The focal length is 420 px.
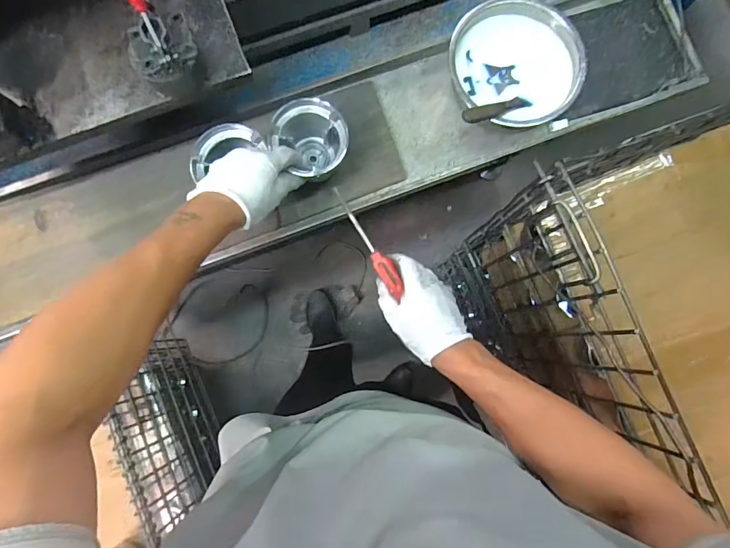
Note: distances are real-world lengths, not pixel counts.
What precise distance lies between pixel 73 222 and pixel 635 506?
2.286ft

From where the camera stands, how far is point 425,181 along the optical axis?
0.575 meters

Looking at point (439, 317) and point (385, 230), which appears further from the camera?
point (385, 230)

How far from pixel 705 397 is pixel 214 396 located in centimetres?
117.6

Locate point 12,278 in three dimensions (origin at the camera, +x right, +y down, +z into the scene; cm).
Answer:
(-47.0, 0.6, 56.6)

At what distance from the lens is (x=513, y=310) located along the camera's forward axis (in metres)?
0.842

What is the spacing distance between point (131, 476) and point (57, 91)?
663mm

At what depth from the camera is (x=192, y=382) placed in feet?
3.684

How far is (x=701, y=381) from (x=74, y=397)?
71.6cm

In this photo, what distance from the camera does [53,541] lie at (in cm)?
19.7

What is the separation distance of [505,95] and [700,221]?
0.335m

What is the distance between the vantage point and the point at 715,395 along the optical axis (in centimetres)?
57.1

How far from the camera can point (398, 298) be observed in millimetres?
487

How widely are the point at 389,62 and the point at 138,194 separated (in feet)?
1.265

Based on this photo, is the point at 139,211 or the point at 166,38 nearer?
the point at 166,38

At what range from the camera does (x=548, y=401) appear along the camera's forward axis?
0.418m

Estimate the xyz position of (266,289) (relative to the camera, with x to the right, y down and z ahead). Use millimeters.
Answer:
(-310, 48, 1332)

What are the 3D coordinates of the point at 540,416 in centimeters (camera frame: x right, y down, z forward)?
(17.1, 13.9, 41.4)

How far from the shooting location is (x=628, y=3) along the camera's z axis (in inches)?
24.43

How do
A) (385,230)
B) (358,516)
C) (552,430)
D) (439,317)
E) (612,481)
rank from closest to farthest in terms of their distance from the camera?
(358,516), (612,481), (552,430), (439,317), (385,230)

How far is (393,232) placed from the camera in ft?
4.665

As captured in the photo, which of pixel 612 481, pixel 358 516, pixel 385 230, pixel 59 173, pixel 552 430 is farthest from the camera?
pixel 385 230

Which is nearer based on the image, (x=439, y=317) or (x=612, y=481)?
(x=612, y=481)
